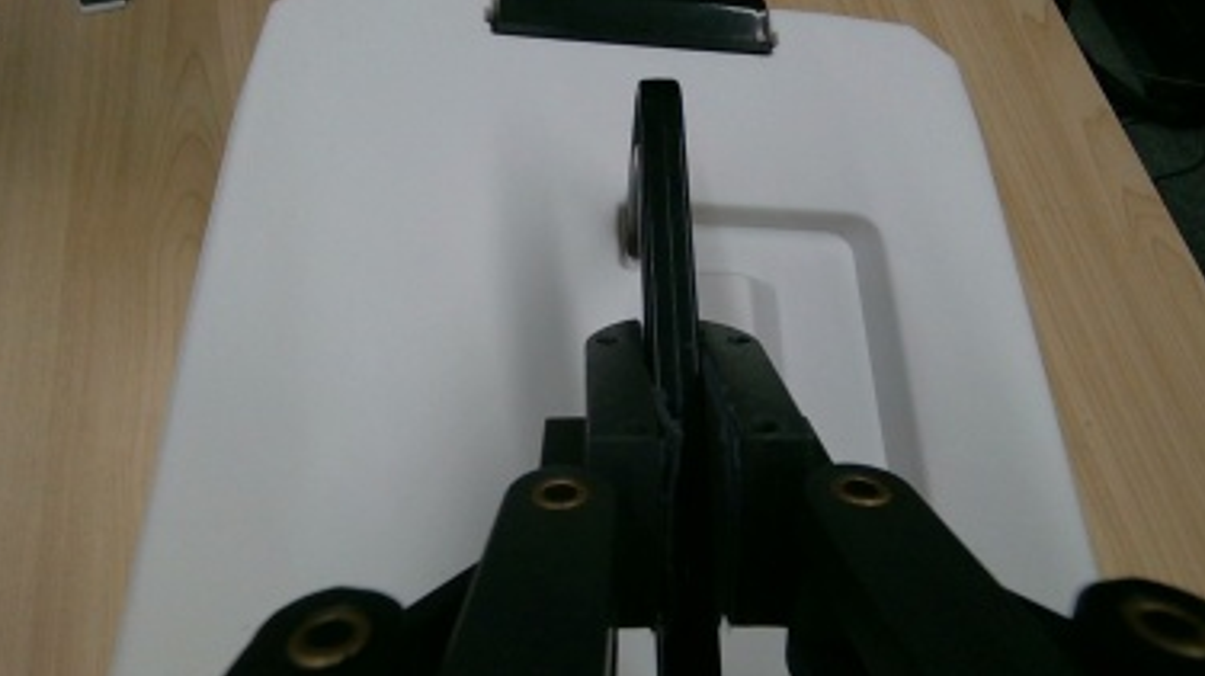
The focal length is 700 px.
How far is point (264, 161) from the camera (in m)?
0.136
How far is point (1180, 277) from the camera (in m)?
0.344
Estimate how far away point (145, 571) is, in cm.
9.3
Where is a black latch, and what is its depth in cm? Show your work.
Location: (629, 11)
Edge pixels: (495, 2), (770, 27)
Size in the image = √((770 - 495)² + (27 - 2)²) = 276 px
Physical size ≈ 6.6 cm
Depth = focal length · physical size / size in the image = 700 · 6.6 / 276 = 16.7 cm
